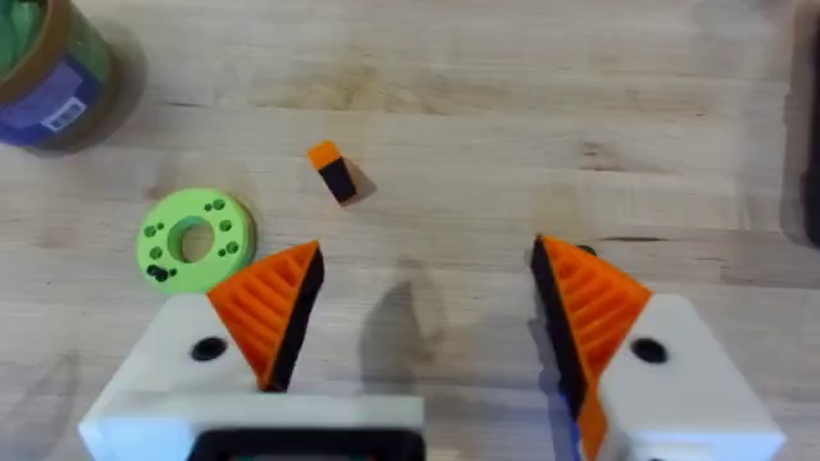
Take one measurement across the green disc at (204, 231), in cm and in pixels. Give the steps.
Actual size ≈ 8.9 cm
Endpoints: (142, 273), (242, 206)
Apparent size = √((242 − 142)² + (273 − 206)²) = 120 px
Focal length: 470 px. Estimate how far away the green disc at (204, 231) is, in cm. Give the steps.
Depth = focal length × actual size ÷ apparent size = 470 × 8.9 ÷ 120 = 34.9 cm
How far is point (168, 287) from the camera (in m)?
0.362
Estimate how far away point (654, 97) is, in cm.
41.4
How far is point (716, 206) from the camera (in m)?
0.389
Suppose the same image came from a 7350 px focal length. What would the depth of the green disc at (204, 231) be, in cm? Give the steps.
Depth = focal length × actual size ÷ apparent size = 7350 × 8.9 ÷ 120 = 545.1 cm
